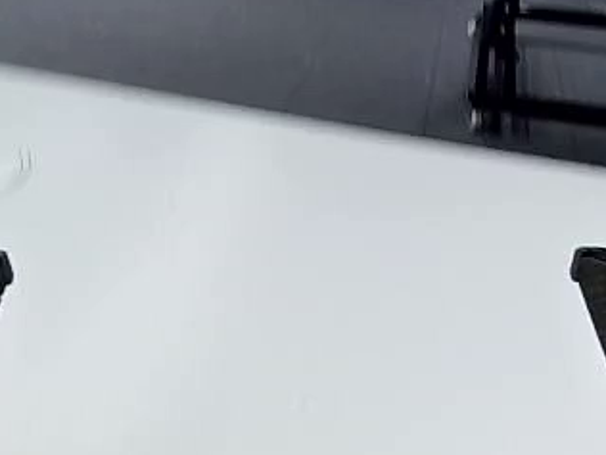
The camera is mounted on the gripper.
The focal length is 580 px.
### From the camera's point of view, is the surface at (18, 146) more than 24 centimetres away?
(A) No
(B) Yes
B

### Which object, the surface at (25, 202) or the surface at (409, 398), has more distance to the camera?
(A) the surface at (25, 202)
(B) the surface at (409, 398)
A

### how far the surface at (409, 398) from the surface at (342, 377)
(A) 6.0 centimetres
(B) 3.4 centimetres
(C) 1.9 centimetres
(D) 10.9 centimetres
B

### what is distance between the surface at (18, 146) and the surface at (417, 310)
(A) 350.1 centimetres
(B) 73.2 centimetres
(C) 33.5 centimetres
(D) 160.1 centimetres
C

